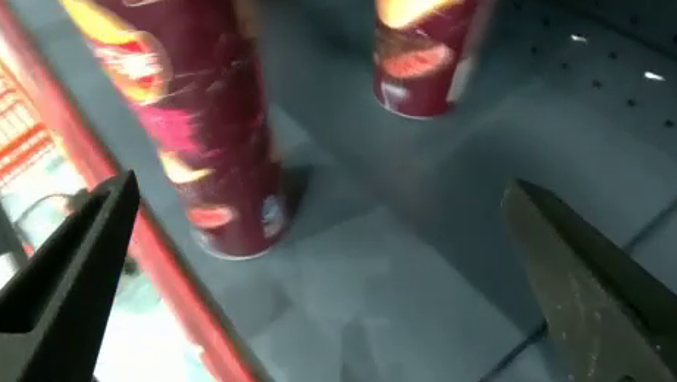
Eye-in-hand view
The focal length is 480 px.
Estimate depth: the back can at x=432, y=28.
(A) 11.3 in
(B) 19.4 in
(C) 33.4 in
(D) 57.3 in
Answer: A
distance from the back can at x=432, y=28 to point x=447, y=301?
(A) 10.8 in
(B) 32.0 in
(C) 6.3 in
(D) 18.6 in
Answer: C
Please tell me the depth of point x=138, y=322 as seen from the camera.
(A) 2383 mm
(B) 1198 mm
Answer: B
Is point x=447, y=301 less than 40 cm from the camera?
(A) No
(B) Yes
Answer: B
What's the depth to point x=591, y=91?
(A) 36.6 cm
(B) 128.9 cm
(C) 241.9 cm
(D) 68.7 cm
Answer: A
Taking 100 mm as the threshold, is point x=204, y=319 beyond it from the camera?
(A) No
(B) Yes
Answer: B
